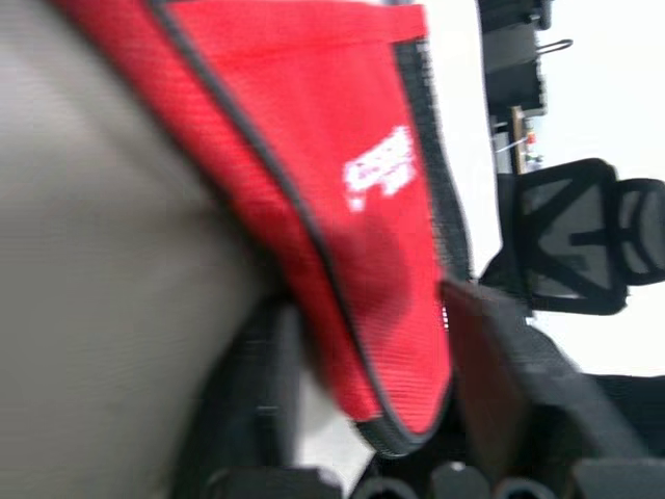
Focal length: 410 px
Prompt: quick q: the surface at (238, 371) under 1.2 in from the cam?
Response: No

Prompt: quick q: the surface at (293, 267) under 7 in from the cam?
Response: Yes

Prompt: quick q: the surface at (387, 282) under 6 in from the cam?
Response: Yes

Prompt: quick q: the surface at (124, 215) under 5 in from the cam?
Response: Yes

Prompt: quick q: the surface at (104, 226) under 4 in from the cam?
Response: Yes

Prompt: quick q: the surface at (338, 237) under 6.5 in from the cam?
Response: Yes

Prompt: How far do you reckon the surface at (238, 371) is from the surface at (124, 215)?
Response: 1.3 in

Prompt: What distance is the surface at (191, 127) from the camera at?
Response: 2.8 in

